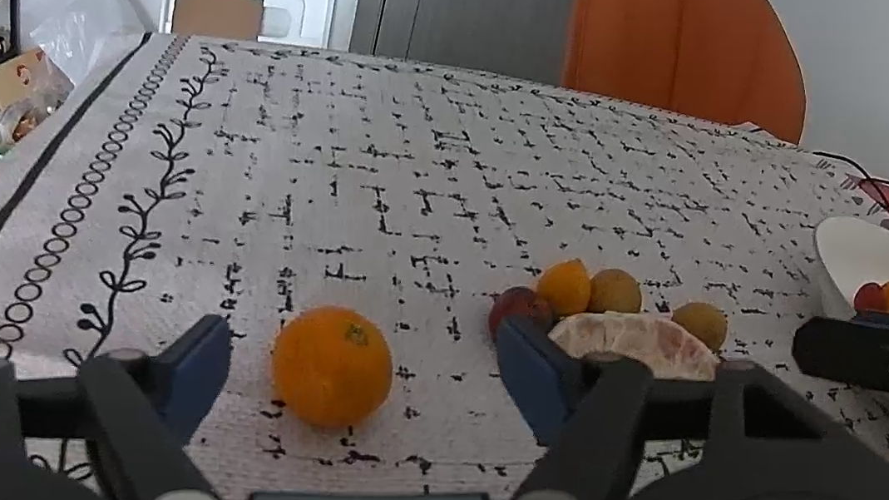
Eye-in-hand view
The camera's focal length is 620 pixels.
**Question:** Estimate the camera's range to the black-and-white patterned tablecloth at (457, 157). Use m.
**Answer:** 0.373 m

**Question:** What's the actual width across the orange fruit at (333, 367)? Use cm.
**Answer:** 3.8 cm

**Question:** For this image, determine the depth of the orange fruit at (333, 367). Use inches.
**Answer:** 7.0 in

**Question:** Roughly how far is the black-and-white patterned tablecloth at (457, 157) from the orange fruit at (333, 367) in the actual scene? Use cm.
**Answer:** 21.7 cm

